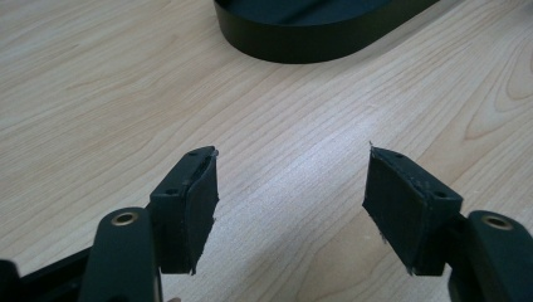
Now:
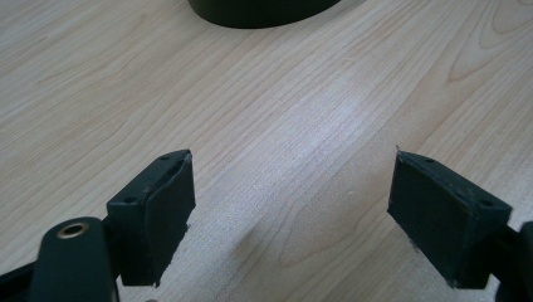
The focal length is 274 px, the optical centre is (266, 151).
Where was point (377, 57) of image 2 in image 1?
[399, 106]
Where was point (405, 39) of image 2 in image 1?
[425, 93]
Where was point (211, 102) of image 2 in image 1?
[237, 131]
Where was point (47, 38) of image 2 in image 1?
[79, 45]
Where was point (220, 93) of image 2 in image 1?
[246, 123]
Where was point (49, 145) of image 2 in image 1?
[74, 153]
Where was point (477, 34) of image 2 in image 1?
[492, 97]
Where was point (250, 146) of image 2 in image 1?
[273, 179]
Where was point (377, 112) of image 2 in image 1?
hidden
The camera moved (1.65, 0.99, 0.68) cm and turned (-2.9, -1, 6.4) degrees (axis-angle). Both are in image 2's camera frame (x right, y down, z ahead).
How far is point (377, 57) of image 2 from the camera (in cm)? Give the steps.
Same point in image 1: (399, 106)
Lens distortion: small
With the camera's turn undone = (399, 106) rotated by (2.9, 1, -6.4) degrees = (400, 76)
Shift in x = 400 − 377 = 23 px
Pixels from centre = 400 − 266 = 134 px
Depth = (focal length × move right − pixels from centre × move ahead) / shift = (274 × 1.65 − 134 × 0.68) / 23 = (452.1 − 91.12) / 23 = 360.98 / 23 = 15.7 cm
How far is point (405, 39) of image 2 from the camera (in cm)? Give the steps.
Same point in image 1: (425, 93)
Lens distortion: small
With the camera's turn undone = (425, 93) rotated by (2.9, 1, -6.4) degrees = (425, 60)
Shift in y = 60 − 39 = 21 px
Pixels from centre = 60 − 151 = -91 px
Depth = (focal length × move down − pixels from centre × move ahead) / shift = (274 × 0.99 − (-91) × 0.68) / 21 = (271.26 − (-61.88)) / 21 = 333.14 / 21 = 15.9 cm
